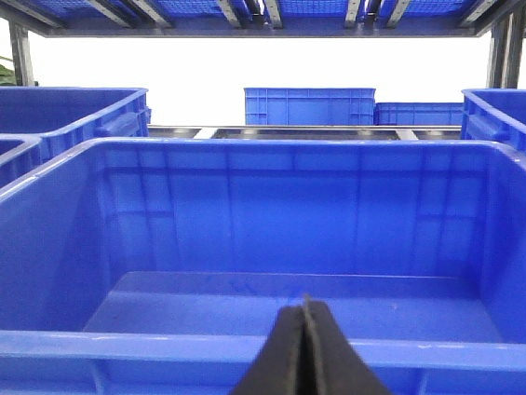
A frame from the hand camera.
Query: Test item: indicate whether the blue box at (154, 255) is located left or right of the gripper.
Result: left
Query: Project the fingertip-to-blue box at (154, 255) vector onto the approach axis: how long is it, in mm?
Result: 379 millimeters
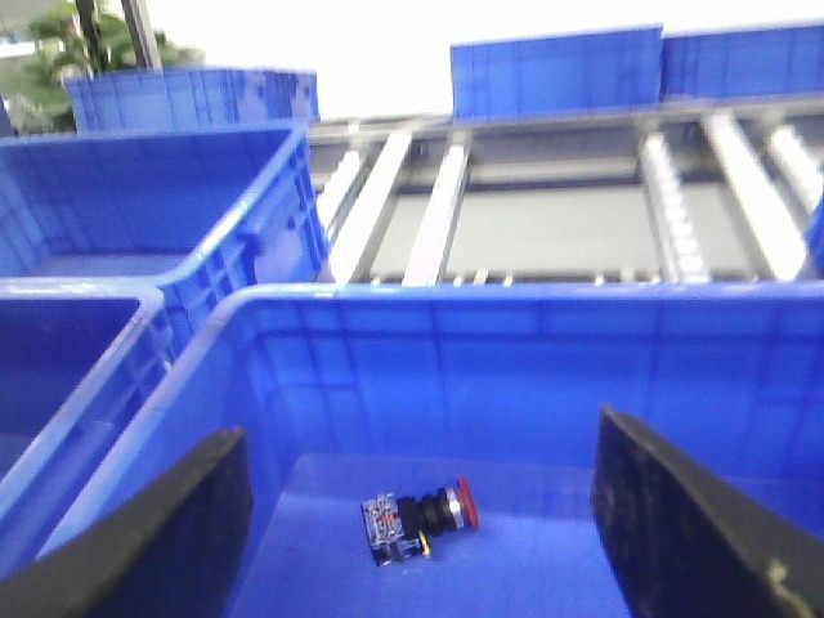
Query: Test item: indicate whether the blue crate at (365, 392) is located left or right of the gripper.
Result: left
Query: Project the fingertip-to-blue crate at (365, 392) vector onto the approach axis: how long is it, in mm?
Result: 315 millimeters
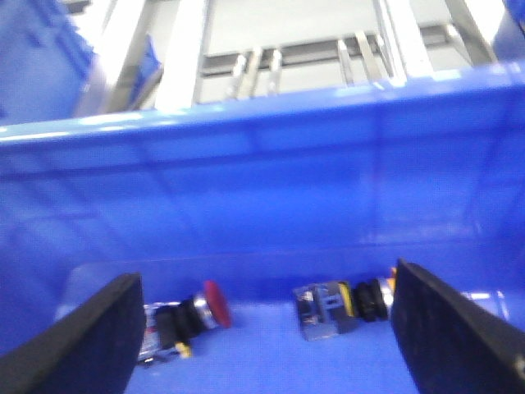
Query: Project the fingertip-to-blue crate at (265, 197) vector onto the approach axis: how long is it, in mm?
Result: 161 millimeters
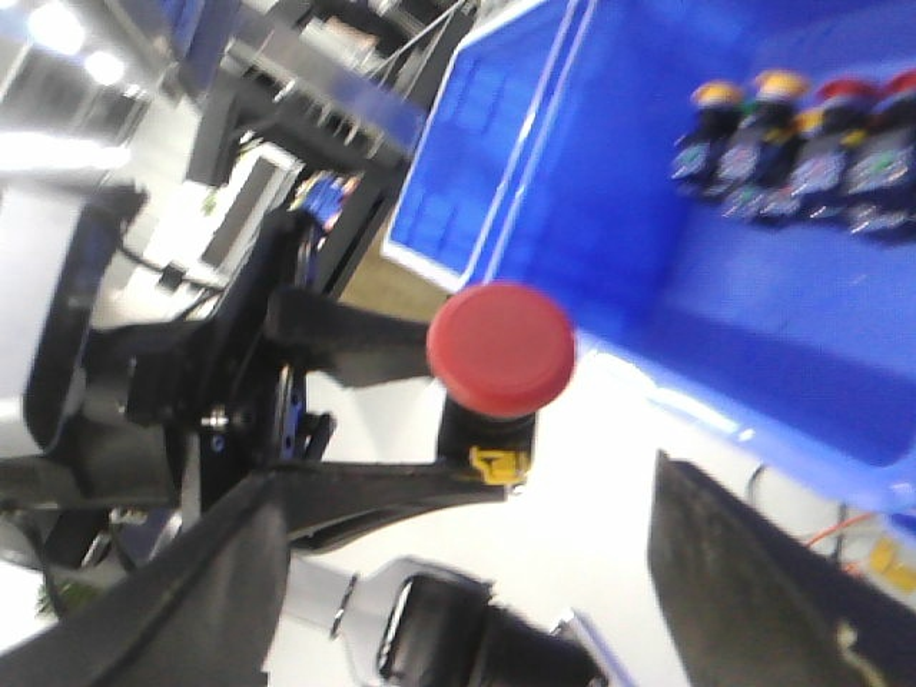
Query: Project the fingertip-to-red button at (501, 344) vector onto the approach axis: how long is it, in mm?
Result: 67 millimeters
